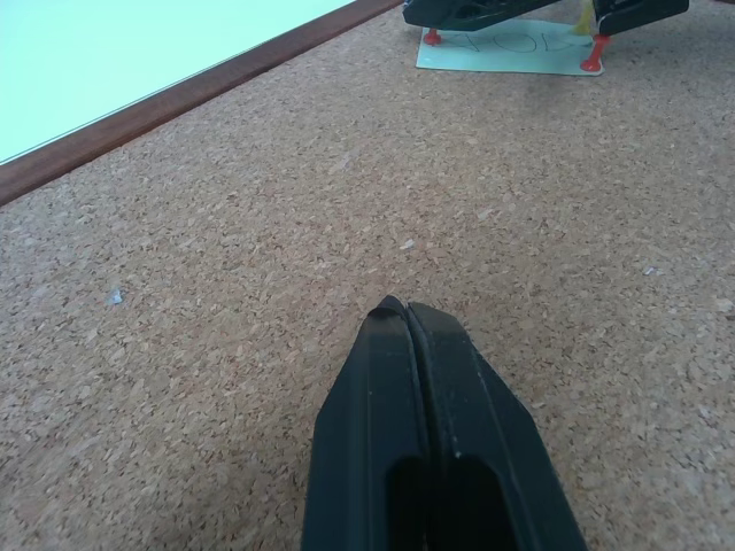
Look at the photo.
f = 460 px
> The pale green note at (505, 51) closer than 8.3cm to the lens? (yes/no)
no
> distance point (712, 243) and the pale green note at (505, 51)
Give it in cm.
around 12.0cm
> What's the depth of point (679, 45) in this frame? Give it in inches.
around 7.4in
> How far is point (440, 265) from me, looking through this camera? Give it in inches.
around 4.6in
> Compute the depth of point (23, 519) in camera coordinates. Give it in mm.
around 82mm
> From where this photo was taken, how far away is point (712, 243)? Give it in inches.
around 4.6in
